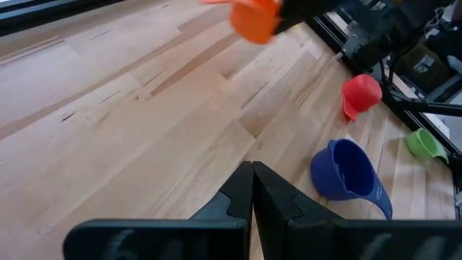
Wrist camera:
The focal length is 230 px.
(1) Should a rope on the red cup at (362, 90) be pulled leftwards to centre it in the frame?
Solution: Yes.
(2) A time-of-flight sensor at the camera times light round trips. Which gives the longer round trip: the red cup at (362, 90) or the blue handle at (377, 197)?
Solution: The red cup.
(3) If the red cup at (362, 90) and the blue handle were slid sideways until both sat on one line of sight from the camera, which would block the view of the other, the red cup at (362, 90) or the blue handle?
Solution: The blue handle.
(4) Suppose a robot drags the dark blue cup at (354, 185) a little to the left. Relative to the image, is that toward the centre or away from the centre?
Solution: Toward the centre.
